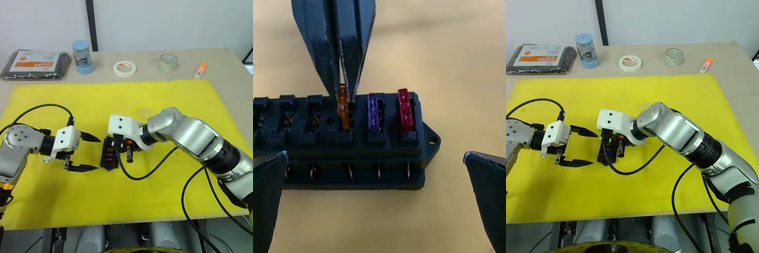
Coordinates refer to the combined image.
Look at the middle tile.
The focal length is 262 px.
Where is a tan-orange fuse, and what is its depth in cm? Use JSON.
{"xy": [344, 110], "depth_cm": 12.2}
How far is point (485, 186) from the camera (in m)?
0.09
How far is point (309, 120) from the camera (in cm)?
13.4
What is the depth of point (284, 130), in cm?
12.5
